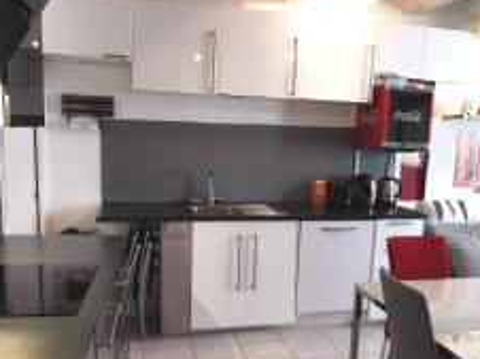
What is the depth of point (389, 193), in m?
3.960
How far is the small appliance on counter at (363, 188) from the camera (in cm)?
388.5
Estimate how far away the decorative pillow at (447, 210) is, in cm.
419.9
